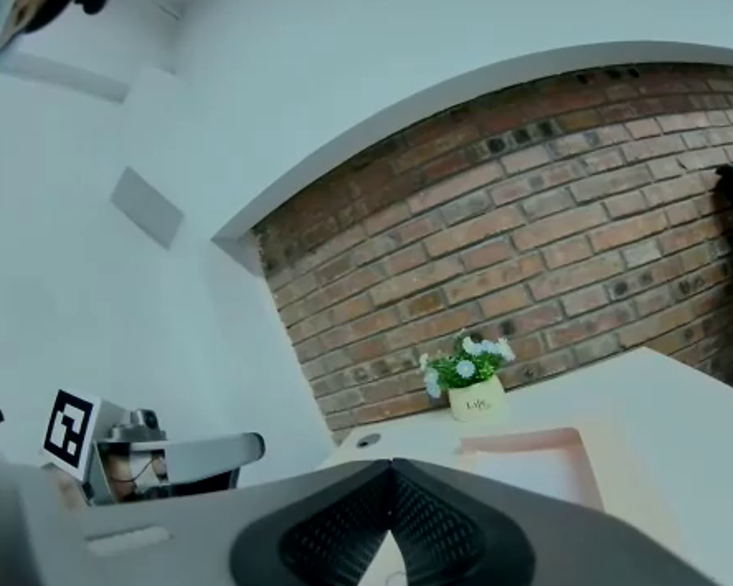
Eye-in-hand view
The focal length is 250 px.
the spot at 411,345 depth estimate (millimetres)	596
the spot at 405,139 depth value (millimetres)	590
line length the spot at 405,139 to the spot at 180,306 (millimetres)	681
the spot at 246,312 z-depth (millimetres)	676
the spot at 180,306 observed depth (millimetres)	549
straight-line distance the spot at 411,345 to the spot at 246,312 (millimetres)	463
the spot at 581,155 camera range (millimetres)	432
